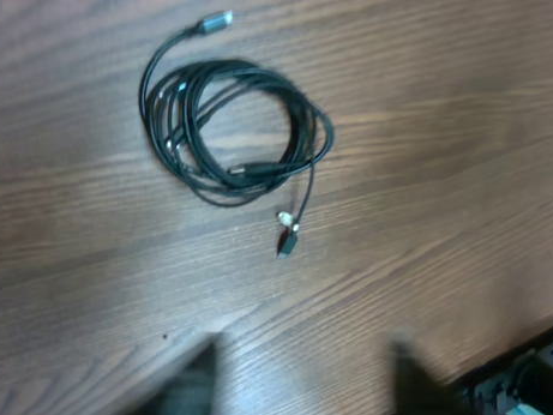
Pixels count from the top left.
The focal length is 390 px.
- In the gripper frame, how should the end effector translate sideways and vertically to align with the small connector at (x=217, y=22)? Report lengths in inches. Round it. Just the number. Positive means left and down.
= [3, -3]
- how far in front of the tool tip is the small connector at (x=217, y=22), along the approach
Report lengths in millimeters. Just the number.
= 286
